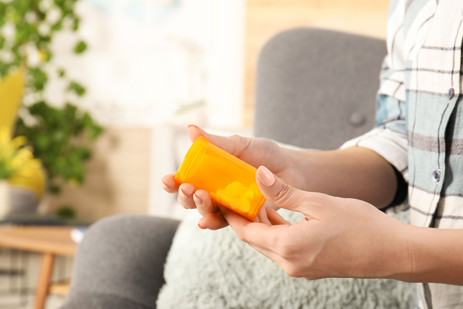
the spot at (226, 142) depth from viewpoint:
412 mm
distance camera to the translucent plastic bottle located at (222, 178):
394 mm
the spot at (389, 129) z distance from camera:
547 mm
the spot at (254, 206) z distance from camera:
402 mm
